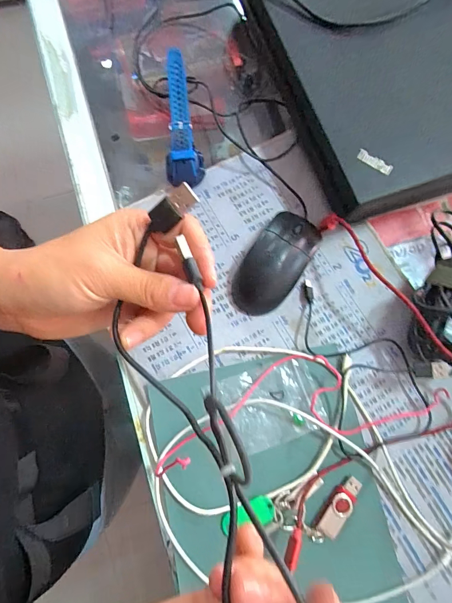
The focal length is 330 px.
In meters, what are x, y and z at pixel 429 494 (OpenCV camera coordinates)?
(0.185, 0.175, 0.299)

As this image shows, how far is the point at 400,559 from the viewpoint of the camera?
287 mm

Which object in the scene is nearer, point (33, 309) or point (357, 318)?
point (33, 309)

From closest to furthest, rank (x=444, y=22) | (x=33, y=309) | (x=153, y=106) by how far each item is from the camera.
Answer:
(x=33, y=309)
(x=444, y=22)
(x=153, y=106)

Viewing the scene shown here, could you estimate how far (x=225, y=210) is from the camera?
0.357 meters

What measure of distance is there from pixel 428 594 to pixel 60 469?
0.337 meters

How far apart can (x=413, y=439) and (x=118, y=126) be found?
73.0 centimetres

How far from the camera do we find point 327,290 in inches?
13.37

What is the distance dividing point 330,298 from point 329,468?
0.160 m

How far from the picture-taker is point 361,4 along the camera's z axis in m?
0.419

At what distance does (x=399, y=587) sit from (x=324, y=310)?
0.797 feet

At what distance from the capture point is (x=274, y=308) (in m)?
0.330

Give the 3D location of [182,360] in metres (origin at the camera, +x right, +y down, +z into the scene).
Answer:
(-0.042, 0.058, 0.320)

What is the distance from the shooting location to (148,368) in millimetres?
316

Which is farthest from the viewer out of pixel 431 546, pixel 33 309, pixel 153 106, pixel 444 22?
pixel 153 106

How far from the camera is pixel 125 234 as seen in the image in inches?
6.99

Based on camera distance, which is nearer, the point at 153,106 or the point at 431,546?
the point at 431,546

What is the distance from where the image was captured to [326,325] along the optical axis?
13.05 inches

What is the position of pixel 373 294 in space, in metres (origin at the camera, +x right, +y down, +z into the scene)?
(0.153, -0.007, 0.341)

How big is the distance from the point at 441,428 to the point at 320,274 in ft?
0.603

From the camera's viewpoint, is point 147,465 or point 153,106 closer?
point 147,465

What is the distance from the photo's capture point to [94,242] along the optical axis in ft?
0.561

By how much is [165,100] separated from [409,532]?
582 mm
